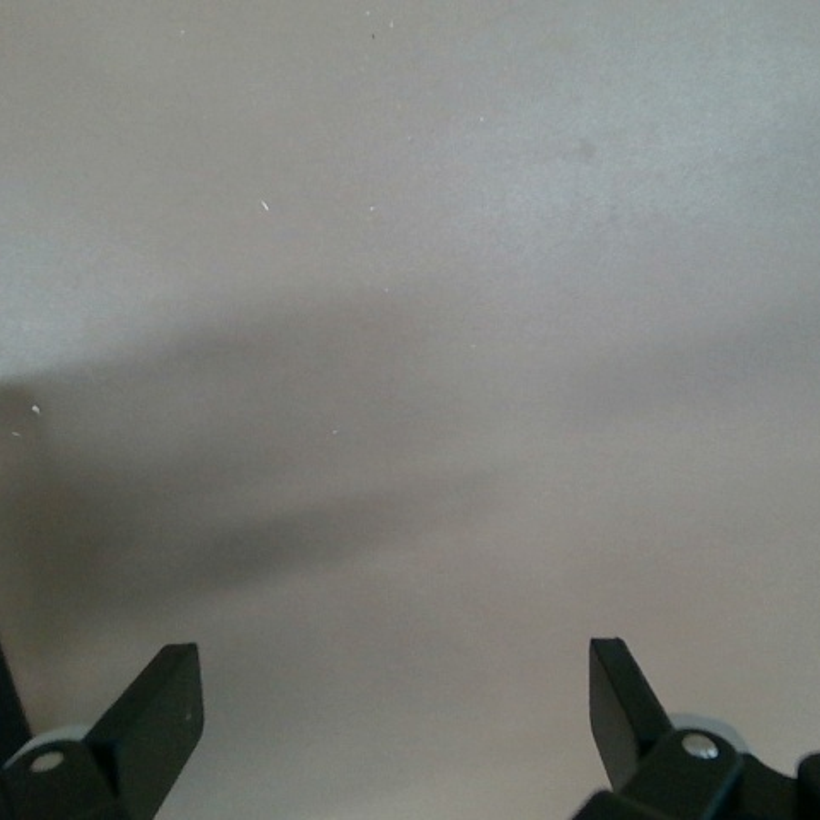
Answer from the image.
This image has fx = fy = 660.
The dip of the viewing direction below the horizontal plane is 77 deg.
